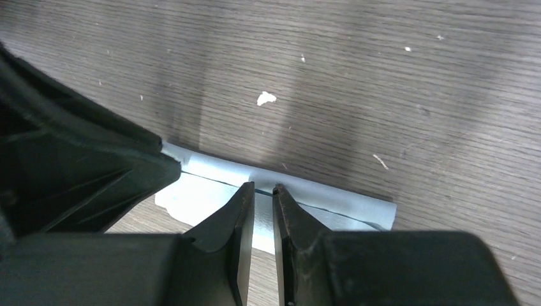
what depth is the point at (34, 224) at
95mm, roughly.
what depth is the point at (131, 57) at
165mm, roughly.
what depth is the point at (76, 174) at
107mm, roughly.
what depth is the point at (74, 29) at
174mm, roughly.
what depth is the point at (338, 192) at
141mm, roughly.
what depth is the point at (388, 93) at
122mm, roughly.
